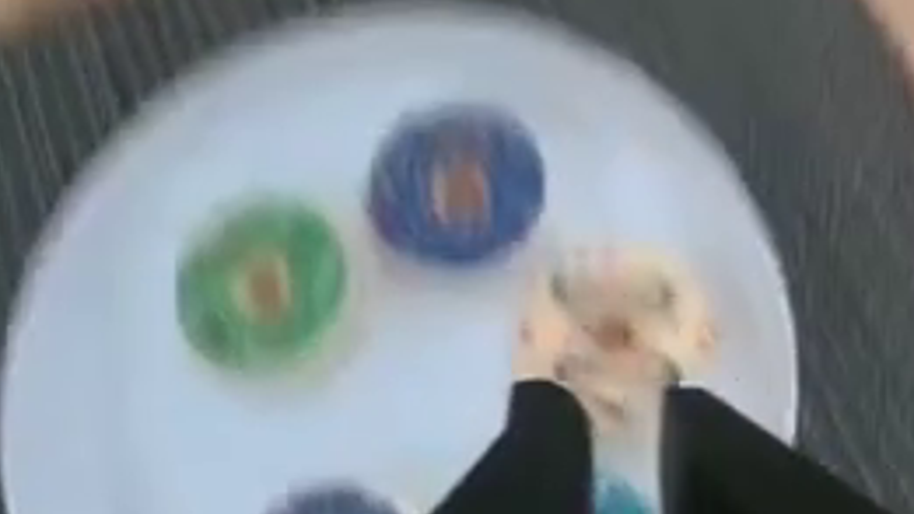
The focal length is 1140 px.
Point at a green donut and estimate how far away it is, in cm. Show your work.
Pixel: (267, 263)
Endpoints: (180, 286), (348, 286)
Size in pixels = 348 - 180 = 168 px
True size ≈ 4.4 cm
Distance = focal length × true size / size in pixels = 1140 × 4.4 / 168 = 29.9 cm
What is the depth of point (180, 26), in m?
0.341
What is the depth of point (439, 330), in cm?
29.7
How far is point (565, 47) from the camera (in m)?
0.301
